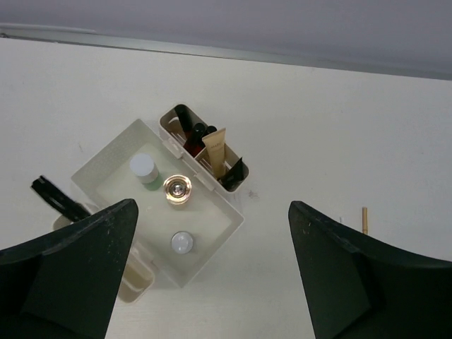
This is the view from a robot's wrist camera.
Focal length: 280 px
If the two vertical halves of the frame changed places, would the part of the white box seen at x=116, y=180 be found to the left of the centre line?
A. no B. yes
A
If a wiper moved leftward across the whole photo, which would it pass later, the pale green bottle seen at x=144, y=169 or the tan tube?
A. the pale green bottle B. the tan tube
A
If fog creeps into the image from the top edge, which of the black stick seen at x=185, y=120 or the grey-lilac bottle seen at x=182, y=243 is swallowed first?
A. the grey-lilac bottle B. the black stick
B
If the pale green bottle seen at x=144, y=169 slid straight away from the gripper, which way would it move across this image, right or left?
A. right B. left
B
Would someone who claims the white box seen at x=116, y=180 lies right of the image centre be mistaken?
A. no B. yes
B
